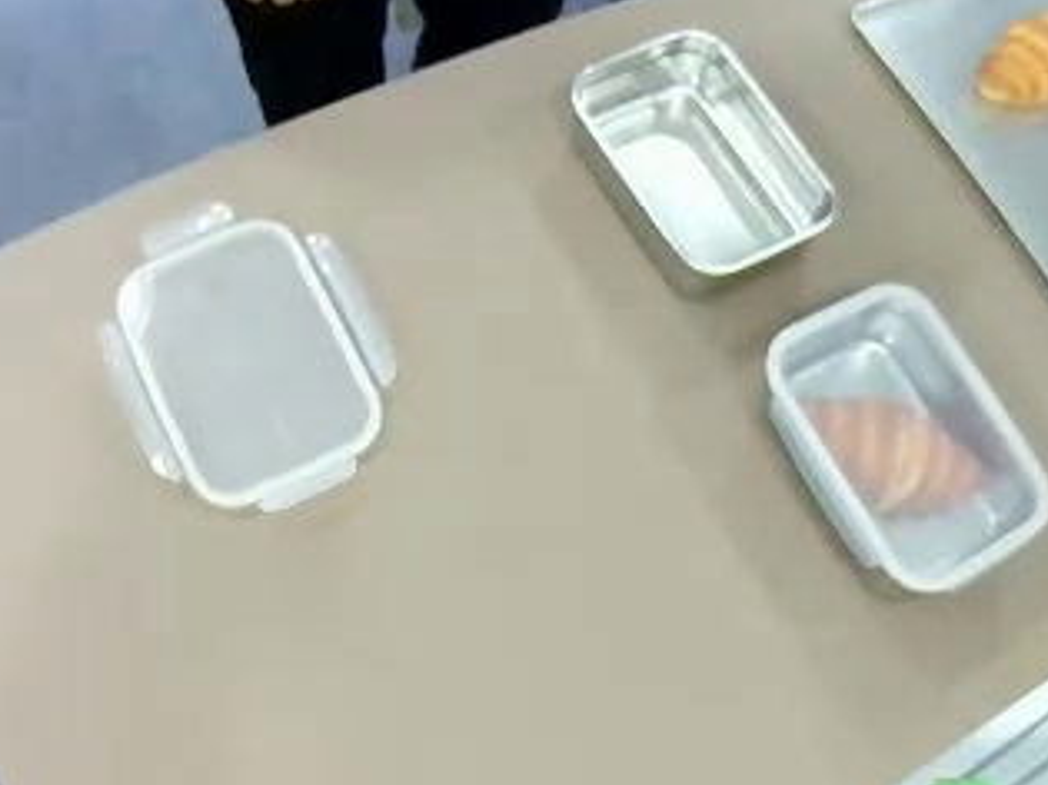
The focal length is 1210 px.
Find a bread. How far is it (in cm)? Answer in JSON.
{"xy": [896, 457], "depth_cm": 78.4}
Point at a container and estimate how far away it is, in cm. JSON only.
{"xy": [720, 187], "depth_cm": 84.9}
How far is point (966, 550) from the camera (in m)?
0.768
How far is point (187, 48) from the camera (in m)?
1.907
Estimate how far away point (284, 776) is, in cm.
67.7
